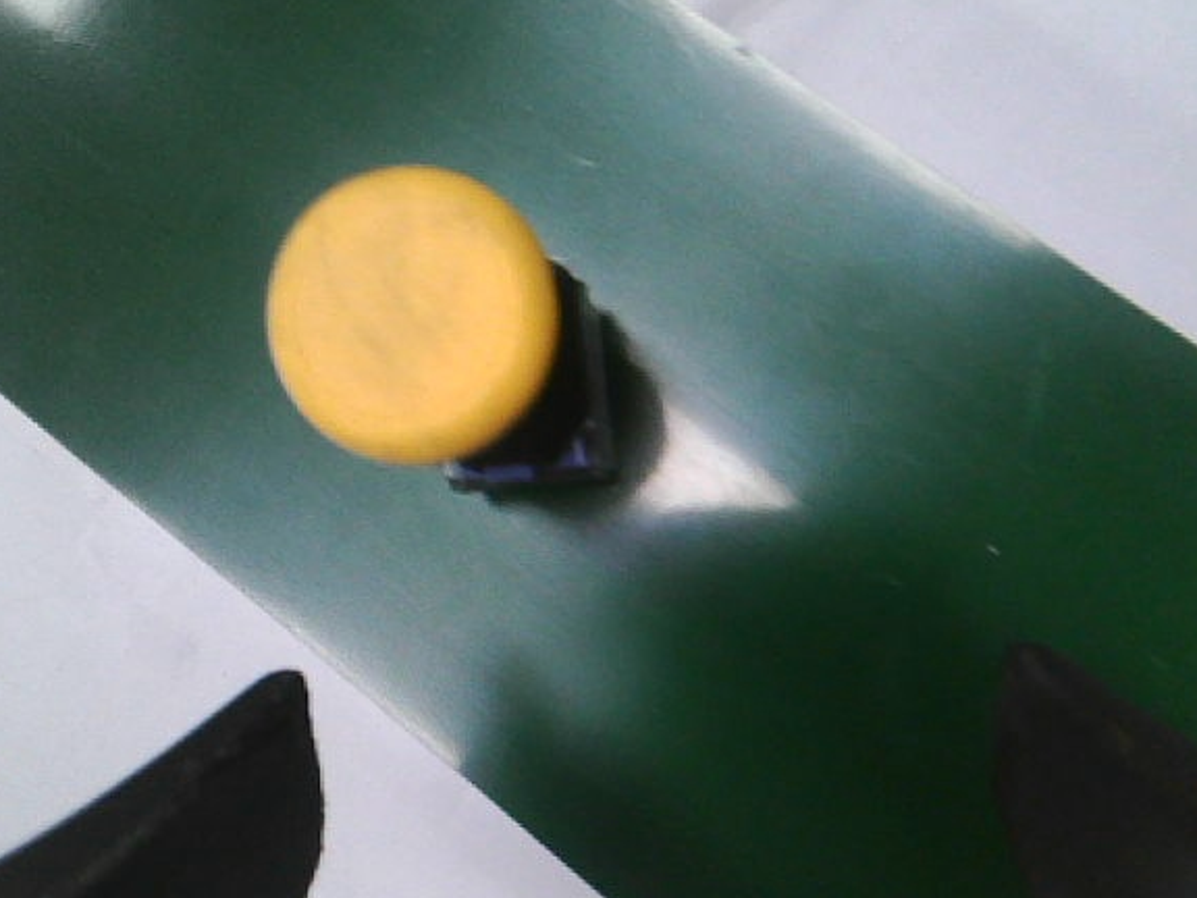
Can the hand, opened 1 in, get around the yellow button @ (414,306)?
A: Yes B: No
B
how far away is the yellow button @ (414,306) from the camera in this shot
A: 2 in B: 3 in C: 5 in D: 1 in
C
